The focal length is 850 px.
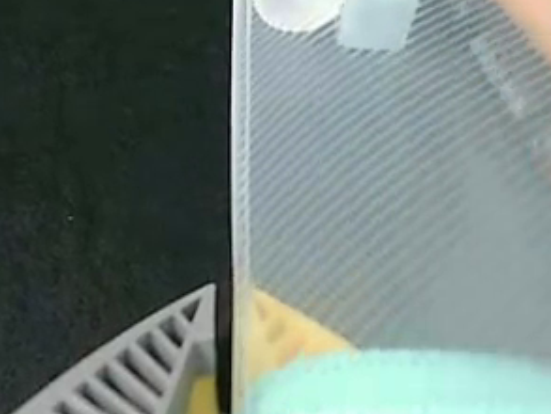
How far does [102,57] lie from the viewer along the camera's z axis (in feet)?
0.858

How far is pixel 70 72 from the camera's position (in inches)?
10.34

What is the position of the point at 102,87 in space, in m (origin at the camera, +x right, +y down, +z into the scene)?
(-0.053, -0.037, 0.263)

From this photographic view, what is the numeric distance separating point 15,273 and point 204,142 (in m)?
0.073

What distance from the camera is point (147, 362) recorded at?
11.2 cm

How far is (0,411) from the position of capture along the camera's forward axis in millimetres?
277

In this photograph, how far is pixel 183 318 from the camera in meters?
0.122

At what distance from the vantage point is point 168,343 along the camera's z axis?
0.116 m

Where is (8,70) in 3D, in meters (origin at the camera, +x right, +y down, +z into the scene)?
(-0.083, -0.042, 0.264)

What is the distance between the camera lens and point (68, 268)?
0.271 metres

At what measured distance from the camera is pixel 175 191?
26.6cm

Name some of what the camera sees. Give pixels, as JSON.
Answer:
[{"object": "translucent pouch", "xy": [478, 189]}]
